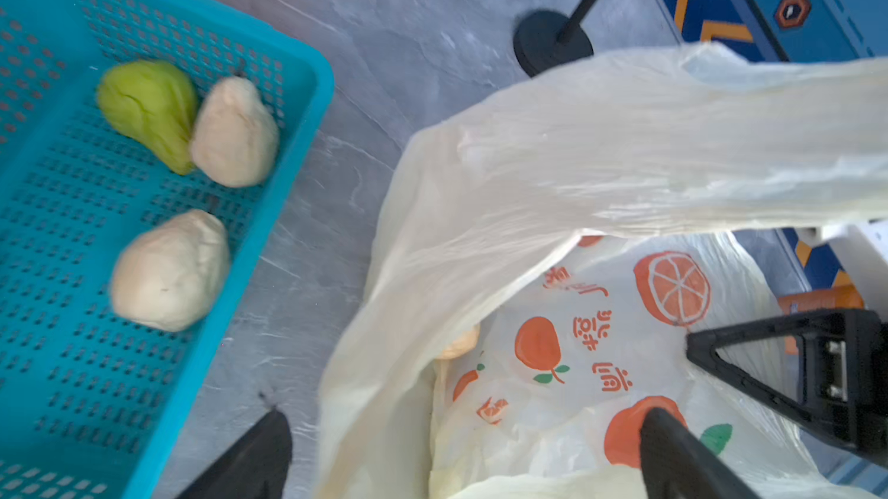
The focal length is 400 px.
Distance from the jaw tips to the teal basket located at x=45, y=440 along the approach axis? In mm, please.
121 mm
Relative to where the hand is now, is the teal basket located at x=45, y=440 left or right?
left
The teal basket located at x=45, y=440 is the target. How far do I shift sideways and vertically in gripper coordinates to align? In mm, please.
304 mm to the left and 181 mm down
